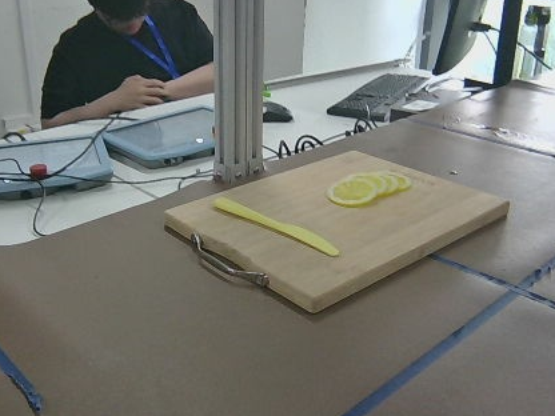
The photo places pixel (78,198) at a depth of 1.011 m.
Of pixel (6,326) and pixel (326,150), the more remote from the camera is pixel (326,150).
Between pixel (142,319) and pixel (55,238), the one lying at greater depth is pixel (55,238).
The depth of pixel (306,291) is 0.552 m.
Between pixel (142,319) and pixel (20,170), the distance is 0.634 m.
